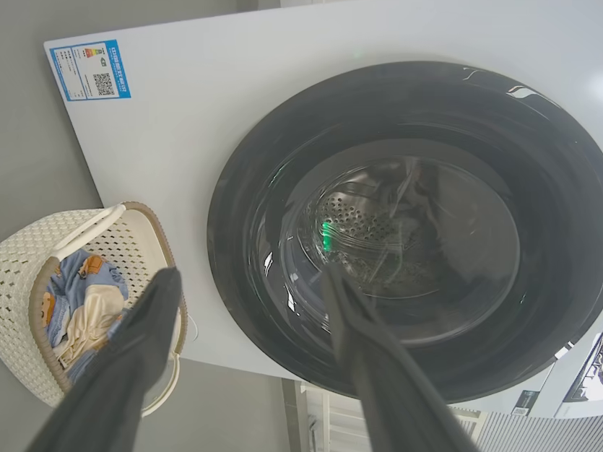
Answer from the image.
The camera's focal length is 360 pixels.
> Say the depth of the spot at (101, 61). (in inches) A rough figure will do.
~15 inches.
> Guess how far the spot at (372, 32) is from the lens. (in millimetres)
~337 millimetres.
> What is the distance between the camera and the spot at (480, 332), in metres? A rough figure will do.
~0.50 metres.
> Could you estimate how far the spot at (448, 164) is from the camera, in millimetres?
~403 millimetres.
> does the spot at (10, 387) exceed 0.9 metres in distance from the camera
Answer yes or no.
No.
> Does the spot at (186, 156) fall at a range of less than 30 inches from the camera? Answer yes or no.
Yes.
